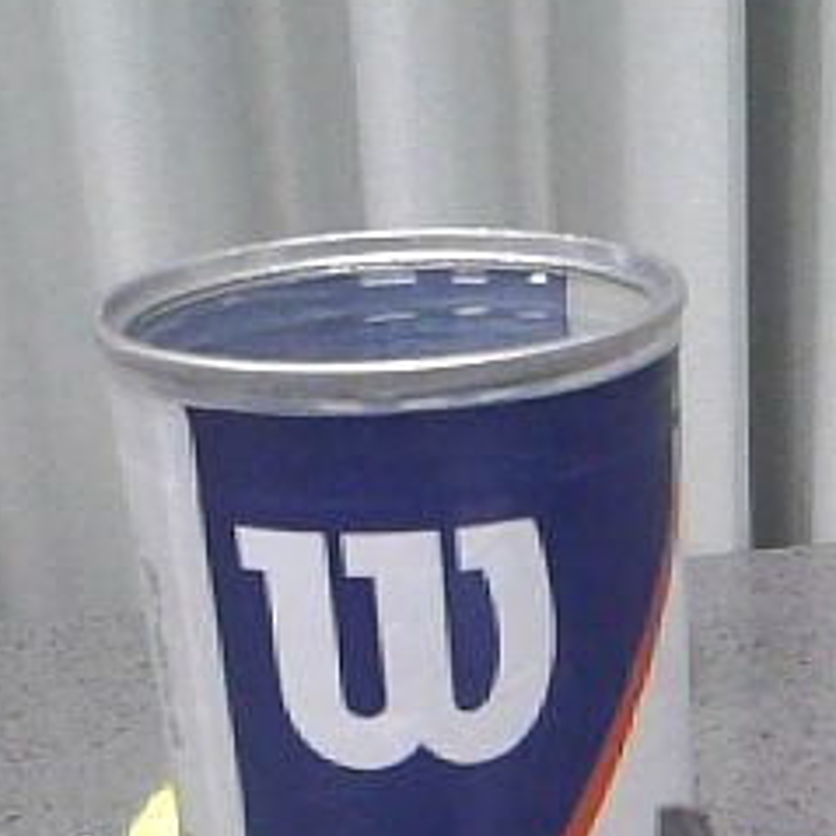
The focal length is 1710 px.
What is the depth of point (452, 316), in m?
0.241
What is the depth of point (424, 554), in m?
0.194
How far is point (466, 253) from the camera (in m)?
0.246
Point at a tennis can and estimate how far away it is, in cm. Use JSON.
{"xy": [400, 438], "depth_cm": 18.8}
